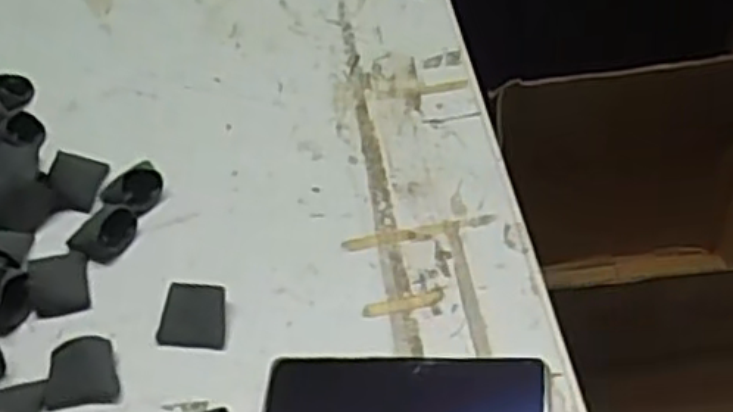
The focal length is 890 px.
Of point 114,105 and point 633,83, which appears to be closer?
point 114,105

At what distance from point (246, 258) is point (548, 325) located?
0.664 feet

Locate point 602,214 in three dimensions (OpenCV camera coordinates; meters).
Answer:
(0.356, 0.012, 1.312)

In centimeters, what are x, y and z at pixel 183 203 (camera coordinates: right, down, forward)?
(-12.7, -0.2, 62.8)

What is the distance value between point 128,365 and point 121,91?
0.25 m

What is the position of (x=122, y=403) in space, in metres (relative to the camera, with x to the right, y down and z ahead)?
(-0.144, 0.118, 0.539)

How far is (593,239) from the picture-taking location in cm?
135.0

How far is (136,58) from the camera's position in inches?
28.51

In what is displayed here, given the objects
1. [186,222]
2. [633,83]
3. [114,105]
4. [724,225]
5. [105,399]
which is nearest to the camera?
[105,399]

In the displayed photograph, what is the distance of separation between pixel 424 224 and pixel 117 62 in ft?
0.98

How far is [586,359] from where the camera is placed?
103.5 centimetres

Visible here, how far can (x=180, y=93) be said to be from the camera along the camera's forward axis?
71.3 cm

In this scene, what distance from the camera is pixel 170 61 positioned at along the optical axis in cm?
72.7

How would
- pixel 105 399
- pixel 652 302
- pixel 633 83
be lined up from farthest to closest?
pixel 633 83 > pixel 652 302 > pixel 105 399

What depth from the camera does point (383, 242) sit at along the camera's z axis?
23.14 inches

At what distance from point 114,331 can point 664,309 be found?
62.4cm

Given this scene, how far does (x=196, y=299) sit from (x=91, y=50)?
0.29 meters

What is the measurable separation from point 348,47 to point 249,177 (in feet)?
0.48

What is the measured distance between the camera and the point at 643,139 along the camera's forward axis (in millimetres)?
1198

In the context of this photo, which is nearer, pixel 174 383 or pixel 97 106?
pixel 174 383

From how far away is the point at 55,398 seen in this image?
53.8cm

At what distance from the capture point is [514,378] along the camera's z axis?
0.50 m

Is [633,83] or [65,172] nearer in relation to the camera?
[65,172]
